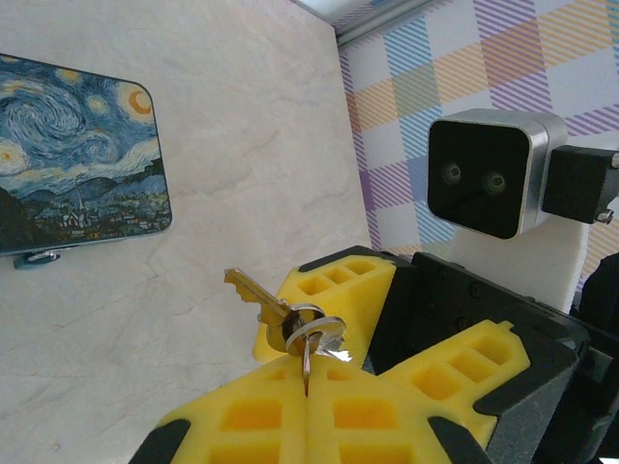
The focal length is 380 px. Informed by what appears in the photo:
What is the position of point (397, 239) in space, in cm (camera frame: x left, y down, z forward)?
(-20.3, 1.3, 81.9)

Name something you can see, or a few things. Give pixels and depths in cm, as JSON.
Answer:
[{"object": "tin", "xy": [77, 155], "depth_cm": 27.2}]

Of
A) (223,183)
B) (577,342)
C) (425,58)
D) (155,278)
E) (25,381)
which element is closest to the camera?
(577,342)

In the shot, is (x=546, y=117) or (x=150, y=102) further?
(x=150, y=102)

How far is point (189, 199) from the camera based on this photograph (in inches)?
17.10

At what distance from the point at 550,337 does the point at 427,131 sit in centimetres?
71.3

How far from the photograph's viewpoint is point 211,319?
0.44 m

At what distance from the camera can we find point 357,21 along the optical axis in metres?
0.78

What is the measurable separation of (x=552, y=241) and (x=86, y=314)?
1.147ft

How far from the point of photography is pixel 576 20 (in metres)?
0.61

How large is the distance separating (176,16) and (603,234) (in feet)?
2.25

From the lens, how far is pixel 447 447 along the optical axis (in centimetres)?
5.6

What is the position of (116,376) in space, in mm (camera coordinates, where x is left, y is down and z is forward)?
(171, 131, 344)

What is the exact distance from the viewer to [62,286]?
0.32 meters

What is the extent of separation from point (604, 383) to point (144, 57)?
0.47 metres

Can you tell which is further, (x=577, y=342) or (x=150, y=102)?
(x=150, y=102)

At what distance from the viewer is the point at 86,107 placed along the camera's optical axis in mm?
281

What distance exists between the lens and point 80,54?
0.36 meters
